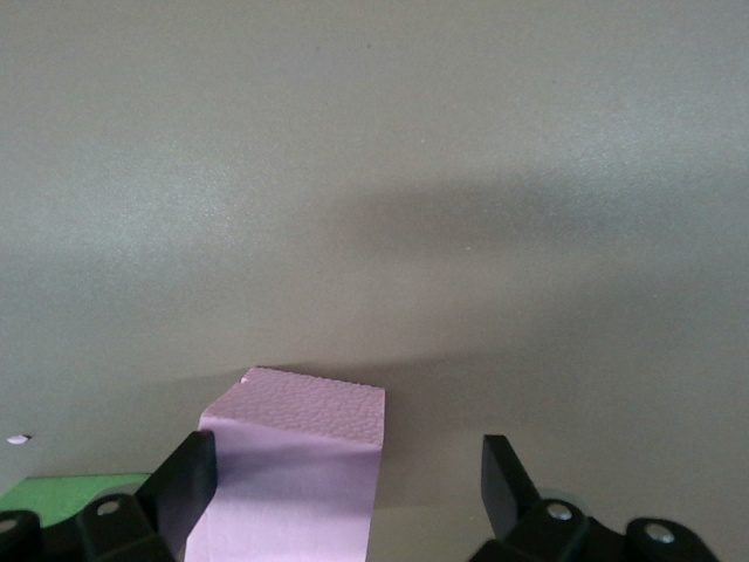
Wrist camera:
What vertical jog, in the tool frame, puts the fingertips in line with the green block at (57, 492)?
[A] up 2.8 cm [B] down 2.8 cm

[B] down 2.8 cm

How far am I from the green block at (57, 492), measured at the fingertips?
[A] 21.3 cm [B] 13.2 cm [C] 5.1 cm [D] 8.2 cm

[B] 13.2 cm

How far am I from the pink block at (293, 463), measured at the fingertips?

2.7 cm

